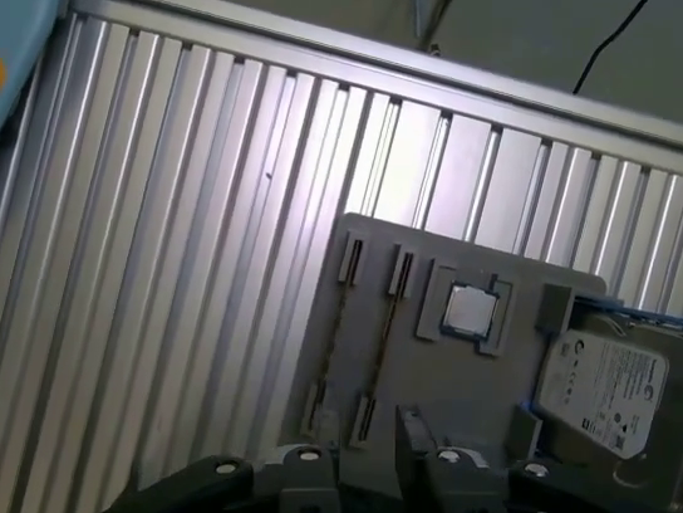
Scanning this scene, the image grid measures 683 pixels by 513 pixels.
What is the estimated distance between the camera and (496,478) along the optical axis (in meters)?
0.100

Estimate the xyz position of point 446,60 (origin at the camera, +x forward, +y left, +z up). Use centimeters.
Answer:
(36.6, -7.7, 14.3)

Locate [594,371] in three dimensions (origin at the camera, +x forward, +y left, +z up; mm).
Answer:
(303, -154, -70)

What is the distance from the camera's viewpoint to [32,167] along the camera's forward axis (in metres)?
0.357

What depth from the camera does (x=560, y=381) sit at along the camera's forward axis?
1.093 feet

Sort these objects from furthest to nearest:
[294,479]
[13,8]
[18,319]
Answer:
[18,319]
[13,8]
[294,479]

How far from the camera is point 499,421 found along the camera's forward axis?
0.365 metres

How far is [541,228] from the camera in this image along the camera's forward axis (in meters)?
0.374

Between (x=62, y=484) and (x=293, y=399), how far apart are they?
0.606ft

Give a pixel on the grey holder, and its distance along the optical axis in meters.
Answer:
(424,385), 0.363 meters

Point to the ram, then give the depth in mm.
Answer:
(383,341), 356 mm

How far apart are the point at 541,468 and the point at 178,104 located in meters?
0.342

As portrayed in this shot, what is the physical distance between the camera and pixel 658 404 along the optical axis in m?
0.247

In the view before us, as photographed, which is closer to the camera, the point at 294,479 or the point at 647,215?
the point at 294,479

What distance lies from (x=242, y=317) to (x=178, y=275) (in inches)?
2.21

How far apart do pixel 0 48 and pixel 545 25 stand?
3.072 feet

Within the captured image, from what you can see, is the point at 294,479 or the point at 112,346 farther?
the point at 112,346

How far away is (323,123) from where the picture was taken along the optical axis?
1.202 ft

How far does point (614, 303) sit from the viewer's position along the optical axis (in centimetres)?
31.0
